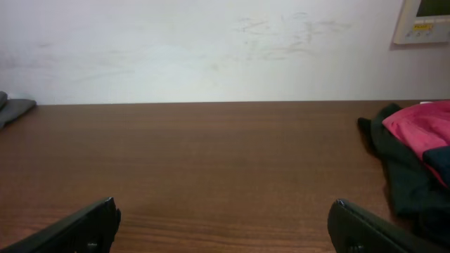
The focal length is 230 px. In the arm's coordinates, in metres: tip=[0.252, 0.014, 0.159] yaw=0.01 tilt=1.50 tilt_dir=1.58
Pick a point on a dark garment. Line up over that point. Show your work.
Dark garment: at (436, 155)
Where the gripper would land: below the picture
Offset right in the picture ≈ 0.294 m
Offset up in the picture ≈ 0.195 m
Picture right, in the arm's axes = (cos(yaw), sin(yaw)) = (cos(0.01), sin(0.01)) = (1.000, 0.010)
Picture up, in the arm's axes = (-sin(yaw), cos(yaw)) = (-0.010, 1.000)
Move = offset right · picture right + offset up · picture up = 0.294 · (1.000, 0.010) + 0.195 · (-0.010, 1.000) = (0.292, 0.198) m
Goal = tip + move = (0.252, 0.014) + (0.292, 0.198) = (0.544, 0.212) m
Distance to move = √(0.292² + 0.198²) = 0.353 m
Already lined up (within 0.02 m)? 0.353 ≥ 0.02, so no
